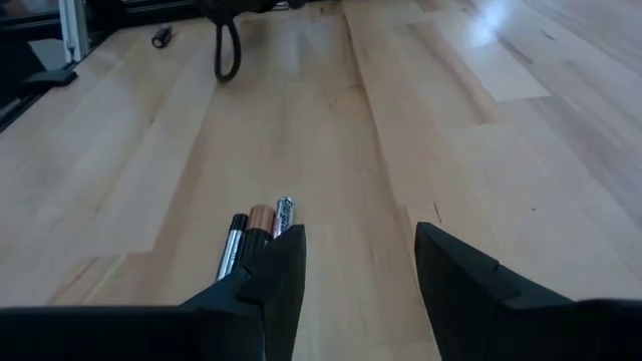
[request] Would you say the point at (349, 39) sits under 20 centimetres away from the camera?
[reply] No
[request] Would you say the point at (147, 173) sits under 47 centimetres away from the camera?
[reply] Yes
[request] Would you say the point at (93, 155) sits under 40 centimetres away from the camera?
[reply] Yes
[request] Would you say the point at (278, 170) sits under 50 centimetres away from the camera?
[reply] Yes
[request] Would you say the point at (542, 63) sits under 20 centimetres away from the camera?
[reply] No
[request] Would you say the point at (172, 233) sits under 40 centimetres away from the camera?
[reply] Yes
